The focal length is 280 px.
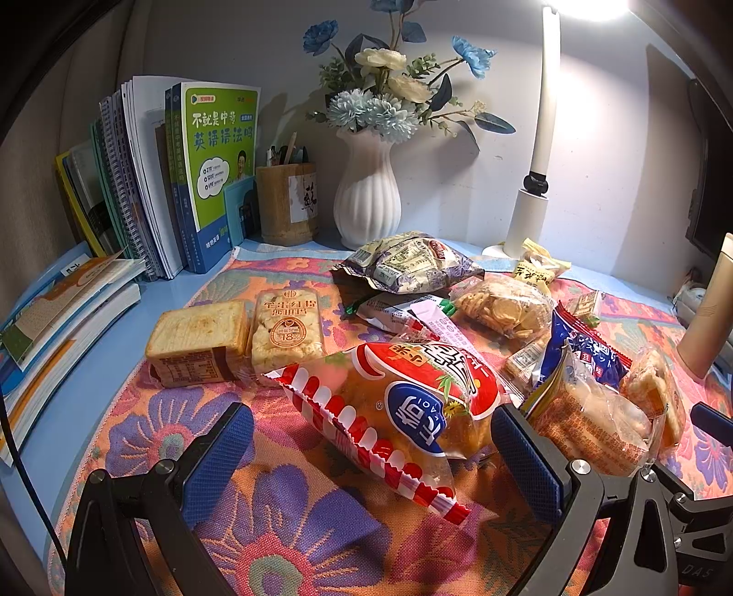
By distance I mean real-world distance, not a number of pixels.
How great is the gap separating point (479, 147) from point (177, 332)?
44.7cm

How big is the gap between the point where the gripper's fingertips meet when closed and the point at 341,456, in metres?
0.044

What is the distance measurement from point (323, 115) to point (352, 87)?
6.0 cm

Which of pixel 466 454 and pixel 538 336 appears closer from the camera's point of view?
pixel 466 454

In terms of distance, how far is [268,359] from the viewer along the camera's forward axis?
0.165 metres

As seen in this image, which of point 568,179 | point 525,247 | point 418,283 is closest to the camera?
point 418,283

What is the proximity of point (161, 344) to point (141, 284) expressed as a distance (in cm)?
25.9

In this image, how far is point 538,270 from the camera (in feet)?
0.856

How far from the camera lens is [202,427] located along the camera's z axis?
0.148m

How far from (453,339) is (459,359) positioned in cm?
7.5

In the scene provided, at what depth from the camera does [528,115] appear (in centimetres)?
28.7

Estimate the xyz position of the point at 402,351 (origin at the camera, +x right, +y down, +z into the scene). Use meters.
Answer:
(0.015, 0.012, 0.125)

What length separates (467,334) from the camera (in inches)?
9.33

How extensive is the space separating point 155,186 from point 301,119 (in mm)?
247

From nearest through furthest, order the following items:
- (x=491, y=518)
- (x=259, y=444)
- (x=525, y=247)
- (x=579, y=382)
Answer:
1. (x=579, y=382)
2. (x=491, y=518)
3. (x=259, y=444)
4. (x=525, y=247)

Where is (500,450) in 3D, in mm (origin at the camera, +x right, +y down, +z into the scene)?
(53, 50, 95)

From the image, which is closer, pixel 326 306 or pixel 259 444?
pixel 259 444

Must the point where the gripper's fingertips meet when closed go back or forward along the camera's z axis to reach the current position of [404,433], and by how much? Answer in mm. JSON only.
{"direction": "back", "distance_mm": 31}

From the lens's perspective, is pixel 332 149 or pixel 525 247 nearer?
pixel 525 247

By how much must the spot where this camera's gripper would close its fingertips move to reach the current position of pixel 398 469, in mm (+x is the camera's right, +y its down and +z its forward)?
(12, 20, -34)

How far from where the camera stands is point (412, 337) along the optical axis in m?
0.188

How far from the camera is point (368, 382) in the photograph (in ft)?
0.382

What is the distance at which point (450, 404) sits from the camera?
0.335 ft

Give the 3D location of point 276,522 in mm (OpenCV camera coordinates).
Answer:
(-46, 99, 111)

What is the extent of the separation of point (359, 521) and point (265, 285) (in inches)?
9.53

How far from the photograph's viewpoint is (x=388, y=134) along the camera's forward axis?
266 mm

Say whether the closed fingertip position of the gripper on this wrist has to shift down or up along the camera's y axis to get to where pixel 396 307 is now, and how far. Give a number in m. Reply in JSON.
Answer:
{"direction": "up", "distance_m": 0.049}
